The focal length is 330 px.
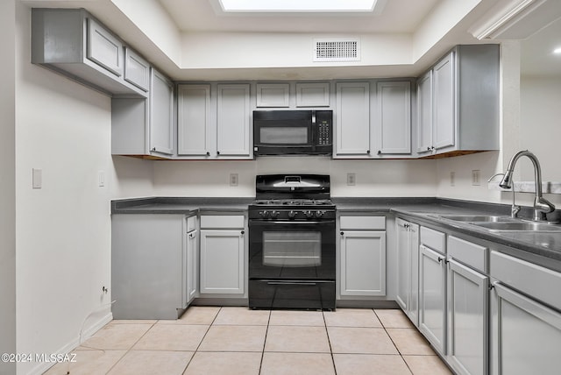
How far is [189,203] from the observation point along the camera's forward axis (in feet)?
11.3

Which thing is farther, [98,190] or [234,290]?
[234,290]

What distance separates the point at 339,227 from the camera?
293 centimetres

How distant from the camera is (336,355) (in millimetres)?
2141

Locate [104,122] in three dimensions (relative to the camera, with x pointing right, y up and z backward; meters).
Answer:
(-1.39, 0.52, -2.60)

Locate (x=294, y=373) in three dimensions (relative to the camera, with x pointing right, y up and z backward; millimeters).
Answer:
(80, -1096, -1929)

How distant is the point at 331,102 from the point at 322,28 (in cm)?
69

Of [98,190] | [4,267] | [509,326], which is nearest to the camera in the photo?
[509,326]

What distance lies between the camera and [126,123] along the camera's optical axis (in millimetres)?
2691

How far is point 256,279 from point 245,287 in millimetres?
124

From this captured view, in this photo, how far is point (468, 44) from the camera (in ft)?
7.80

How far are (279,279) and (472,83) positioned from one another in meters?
2.18

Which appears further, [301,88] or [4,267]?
[301,88]

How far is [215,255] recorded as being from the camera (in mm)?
2957

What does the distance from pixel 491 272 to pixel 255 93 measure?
98.7 inches

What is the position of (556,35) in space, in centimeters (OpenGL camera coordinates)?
(173, 96, -206)

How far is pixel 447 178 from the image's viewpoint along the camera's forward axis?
10.4 ft

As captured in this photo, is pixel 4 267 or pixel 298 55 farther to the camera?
pixel 298 55

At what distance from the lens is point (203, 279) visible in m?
2.95

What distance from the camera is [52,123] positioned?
1.99 metres

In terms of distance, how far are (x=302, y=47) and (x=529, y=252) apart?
7.65ft

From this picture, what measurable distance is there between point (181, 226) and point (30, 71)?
4.66ft

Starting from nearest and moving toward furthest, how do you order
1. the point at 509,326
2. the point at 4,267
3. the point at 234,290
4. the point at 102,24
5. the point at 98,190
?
the point at 509,326
the point at 4,267
the point at 102,24
the point at 98,190
the point at 234,290
